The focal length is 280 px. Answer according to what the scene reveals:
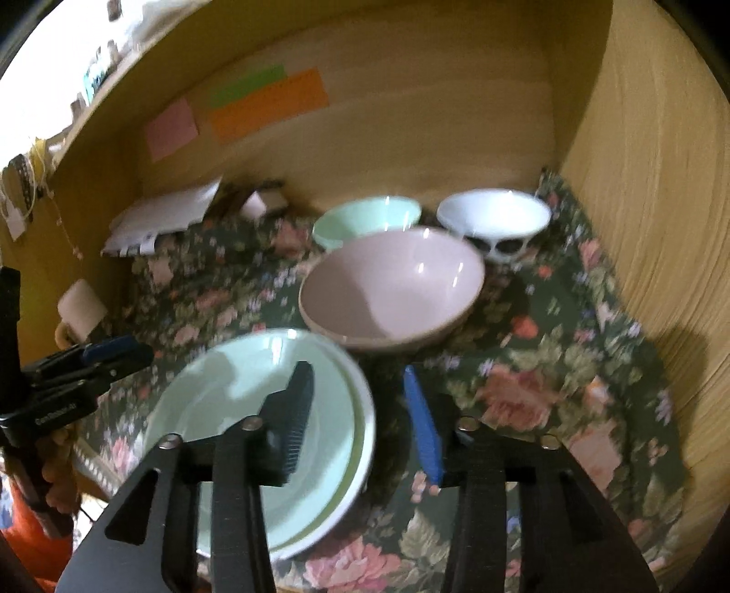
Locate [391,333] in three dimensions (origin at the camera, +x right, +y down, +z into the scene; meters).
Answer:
(0.031, 0.028, 0.255)

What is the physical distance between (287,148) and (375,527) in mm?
462

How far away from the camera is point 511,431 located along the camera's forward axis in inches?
5.78

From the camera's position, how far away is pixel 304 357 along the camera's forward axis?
0.22 meters

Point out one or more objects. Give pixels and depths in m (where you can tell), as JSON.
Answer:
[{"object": "pink bowl", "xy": [392, 283], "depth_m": 0.291}, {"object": "white roll", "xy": [80, 305]}, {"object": "white bowl", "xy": [495, 214], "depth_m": 0.345}, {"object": "green band", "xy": [354, 450]}, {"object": "mint bowl", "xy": [365, 216], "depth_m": 0.414}]

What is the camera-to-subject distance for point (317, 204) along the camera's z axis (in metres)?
0.44

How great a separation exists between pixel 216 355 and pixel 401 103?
1.228 feet

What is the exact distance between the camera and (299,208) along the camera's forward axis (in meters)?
0.45

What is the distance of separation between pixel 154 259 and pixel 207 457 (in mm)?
443

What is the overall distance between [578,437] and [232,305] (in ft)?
1.30

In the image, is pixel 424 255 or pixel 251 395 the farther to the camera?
pixel 424 255

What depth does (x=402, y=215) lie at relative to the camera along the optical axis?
1.253 feet

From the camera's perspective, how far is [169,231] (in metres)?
0.32

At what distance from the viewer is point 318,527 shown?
0.371 ft

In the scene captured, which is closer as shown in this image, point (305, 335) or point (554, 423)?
point (554, 423)

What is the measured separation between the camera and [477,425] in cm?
7.3

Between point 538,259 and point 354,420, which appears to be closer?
point 354,420

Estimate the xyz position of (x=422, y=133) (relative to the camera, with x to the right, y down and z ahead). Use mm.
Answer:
(89, -231, 330)
